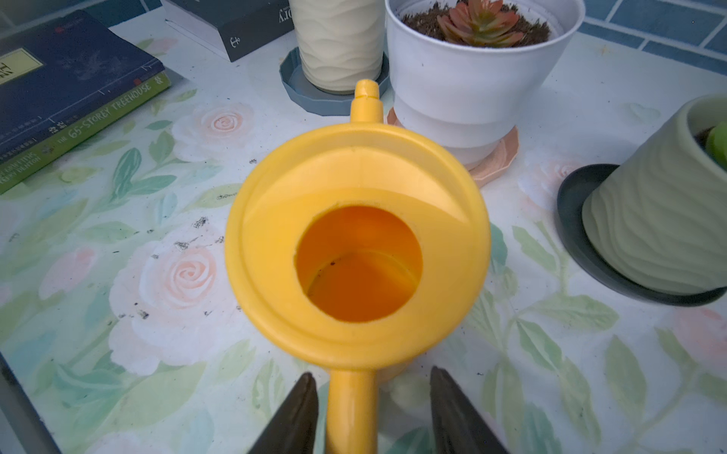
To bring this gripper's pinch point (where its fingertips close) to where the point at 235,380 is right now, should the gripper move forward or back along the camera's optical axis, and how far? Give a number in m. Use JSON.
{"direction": "forward", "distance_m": 0.076}

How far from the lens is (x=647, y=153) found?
0.568 ft

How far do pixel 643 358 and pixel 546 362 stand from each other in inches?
2.77

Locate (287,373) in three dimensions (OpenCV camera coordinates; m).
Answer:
(-0.054, 0.088, 0.173)

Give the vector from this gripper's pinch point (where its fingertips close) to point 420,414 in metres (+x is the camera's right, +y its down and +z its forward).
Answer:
(0.034, 0.056, 0.067)

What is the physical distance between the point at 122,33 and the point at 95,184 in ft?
0.988

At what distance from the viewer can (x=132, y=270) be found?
8.23 inches

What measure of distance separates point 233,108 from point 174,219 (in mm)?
151

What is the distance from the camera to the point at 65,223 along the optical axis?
23.0 cm

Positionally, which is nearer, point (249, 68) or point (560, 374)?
point (560, 374)

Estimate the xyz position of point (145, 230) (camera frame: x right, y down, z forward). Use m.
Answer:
(-0.198, -0.004, 0.228)

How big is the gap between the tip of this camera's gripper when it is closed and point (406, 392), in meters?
0.090

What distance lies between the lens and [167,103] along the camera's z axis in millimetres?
312

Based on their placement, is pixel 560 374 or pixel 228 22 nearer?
pixel 560 374

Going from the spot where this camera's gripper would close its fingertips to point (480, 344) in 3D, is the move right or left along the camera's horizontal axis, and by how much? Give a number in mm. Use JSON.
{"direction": "right", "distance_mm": 81}

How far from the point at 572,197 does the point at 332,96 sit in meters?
0.273

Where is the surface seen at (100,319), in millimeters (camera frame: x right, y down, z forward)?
(-199, 59, 190)

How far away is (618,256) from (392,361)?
232 mm

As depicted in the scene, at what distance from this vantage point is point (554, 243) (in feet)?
0.733

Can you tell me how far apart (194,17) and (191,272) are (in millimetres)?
346

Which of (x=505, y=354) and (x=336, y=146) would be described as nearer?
(x=336, y=146)

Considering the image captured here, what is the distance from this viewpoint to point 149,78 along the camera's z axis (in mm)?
293

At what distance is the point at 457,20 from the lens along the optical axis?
0.195 meters

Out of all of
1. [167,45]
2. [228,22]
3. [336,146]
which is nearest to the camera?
[336,146]

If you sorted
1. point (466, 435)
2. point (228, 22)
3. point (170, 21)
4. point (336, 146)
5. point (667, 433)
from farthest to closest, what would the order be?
point (170, 21) > point (228, 22) > point (667, 433) > point (336, 146) > point (466, 435)

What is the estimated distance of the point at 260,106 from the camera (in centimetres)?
31.1

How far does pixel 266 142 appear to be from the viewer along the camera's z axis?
0.281m
